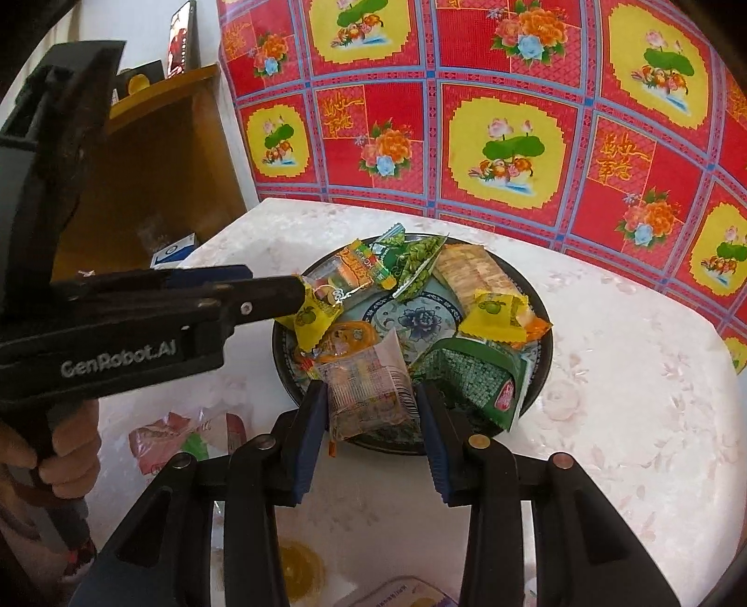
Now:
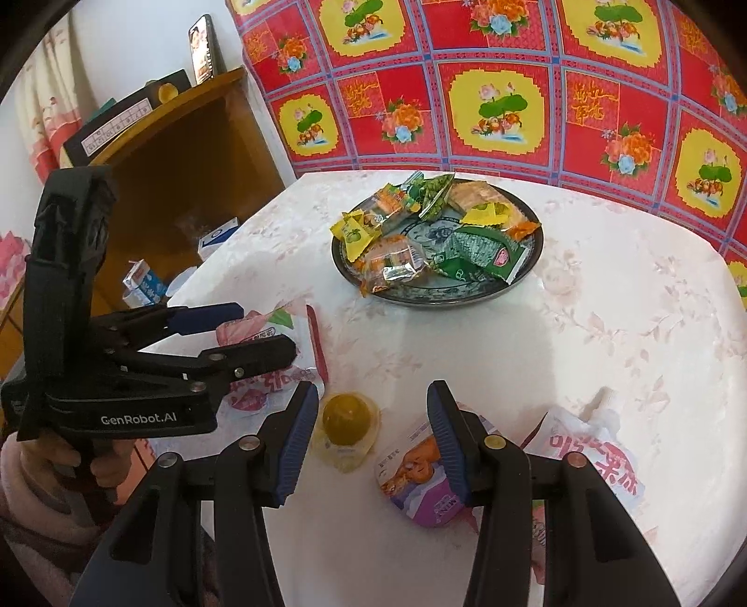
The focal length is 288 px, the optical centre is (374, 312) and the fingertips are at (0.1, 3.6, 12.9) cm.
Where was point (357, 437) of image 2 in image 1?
[297, 595]
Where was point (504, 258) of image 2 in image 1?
[510, 396]
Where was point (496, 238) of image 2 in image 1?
[500, 365]
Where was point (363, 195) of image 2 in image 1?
[326, 242]
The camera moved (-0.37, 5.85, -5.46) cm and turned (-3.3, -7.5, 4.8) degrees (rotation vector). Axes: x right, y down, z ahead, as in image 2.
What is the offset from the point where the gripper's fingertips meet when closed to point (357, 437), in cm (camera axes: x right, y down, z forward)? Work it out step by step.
Match in image 1: (297, 595)
Lens distortion: too large to triangulate
Depth by eye ≈ 14.1 cm
Right of the camera ≈ -0.9 cm
Down from the camera ≈ 6.5 cm
Offset = (right, down, depth) - fingertips = (-0.9, 6.5, 14.1) - (0.1, 3.6, 12.9) = (-1.0, 2.9, 1.2) cm
Would closing now pinch that exact spot? no
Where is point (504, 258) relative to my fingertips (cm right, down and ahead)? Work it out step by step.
Match in image 1: (510, 396)
Lens distortion: too large to triangulate
Depth by eye ≈ 16.0 cm
Right of the camera ≈ 7.9 cm
Down from the camera ≈ -3.3 cm
Offset = (right, down, depth) - fingertips = (7.9, -3.3, 16.0) - (0.1, 3.6, 12.9) = (7.8, -6.9, 3.1) cm
Would closing now pinch that exact spot? no
